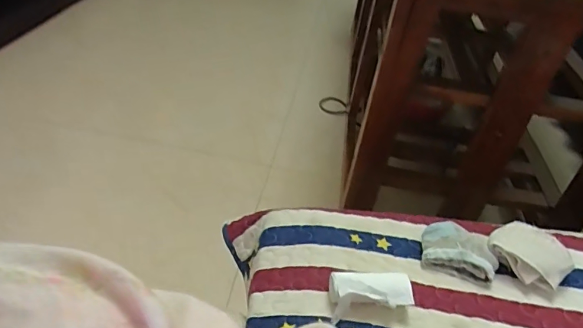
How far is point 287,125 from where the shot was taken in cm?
156.4

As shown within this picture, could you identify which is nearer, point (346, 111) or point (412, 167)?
point (412, 167)

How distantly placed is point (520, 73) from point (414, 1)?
0.870ft

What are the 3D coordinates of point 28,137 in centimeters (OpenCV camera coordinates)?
(-93.3, -9.5, 157.6)

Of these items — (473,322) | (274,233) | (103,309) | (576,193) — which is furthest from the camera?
(576,193)

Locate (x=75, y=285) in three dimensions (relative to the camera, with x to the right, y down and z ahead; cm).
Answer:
(-10.8, 6.1, 22.5)

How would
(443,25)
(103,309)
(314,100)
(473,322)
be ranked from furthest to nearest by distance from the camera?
(314,100) → (443,25) → (473,322) → (103,309)

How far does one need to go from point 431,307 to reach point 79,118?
4.942 ft

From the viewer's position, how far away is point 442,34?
1.50m

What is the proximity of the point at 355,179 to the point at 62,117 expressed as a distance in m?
1.12

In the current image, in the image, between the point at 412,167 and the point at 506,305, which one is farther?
the point at 412,167

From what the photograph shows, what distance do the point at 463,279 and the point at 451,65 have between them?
1.24m

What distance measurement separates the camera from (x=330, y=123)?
1.59 metres

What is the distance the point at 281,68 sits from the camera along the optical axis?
1.62 meters

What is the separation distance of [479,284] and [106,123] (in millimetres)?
1555

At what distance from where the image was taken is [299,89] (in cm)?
164.5

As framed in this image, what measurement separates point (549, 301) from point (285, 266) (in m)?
0.33

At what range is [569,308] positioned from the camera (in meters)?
0.56

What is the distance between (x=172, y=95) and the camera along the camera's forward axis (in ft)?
5.47

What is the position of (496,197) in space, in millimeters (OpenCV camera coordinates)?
(489, 81, 1097)

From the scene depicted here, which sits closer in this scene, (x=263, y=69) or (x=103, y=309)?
(x=103, y=309)

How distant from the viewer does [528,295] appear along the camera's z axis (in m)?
0.56

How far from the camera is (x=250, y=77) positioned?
1.55 meters
